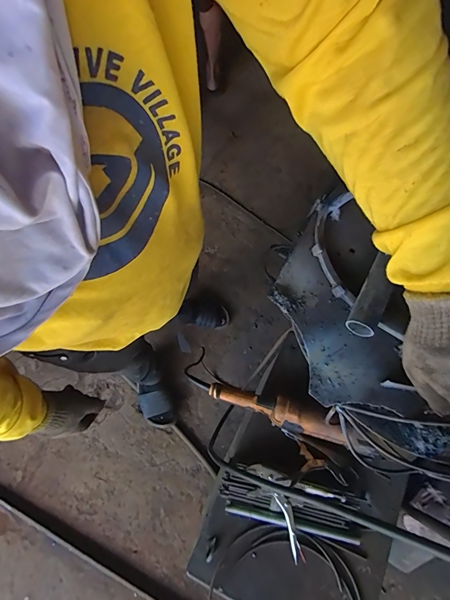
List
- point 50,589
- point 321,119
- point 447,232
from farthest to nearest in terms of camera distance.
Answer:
point 50,589, point 321,119, point 447,232

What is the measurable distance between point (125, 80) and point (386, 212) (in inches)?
8.02

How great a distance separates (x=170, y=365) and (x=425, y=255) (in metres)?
1.050

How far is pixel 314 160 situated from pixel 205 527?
4.511 feet

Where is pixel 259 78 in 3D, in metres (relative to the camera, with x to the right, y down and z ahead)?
(0.150, -0.952, 1.461)

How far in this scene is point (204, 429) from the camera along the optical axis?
1165mm

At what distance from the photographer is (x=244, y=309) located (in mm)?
1292

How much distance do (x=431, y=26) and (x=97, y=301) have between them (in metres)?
0.310

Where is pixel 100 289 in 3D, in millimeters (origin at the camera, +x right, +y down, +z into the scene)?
(-108, -9, 294)

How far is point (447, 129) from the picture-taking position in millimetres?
231

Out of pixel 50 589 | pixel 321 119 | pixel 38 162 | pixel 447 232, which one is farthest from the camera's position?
pixel 50 589

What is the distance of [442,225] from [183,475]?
3.652 feet

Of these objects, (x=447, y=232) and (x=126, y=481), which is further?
(x=126, y=481)

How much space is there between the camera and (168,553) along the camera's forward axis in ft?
3.399

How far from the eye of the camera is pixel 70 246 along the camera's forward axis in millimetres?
232

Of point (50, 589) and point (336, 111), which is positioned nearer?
point (336, 111)

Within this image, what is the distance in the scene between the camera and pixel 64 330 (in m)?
0.334

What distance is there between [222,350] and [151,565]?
683 millimetres

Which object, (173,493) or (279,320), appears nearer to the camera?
(173,493)

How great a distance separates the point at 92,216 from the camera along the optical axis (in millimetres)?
217

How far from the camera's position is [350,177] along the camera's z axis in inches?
10.82

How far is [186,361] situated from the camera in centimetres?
124.8

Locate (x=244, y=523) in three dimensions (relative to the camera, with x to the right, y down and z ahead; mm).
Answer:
(35, 405, 618)
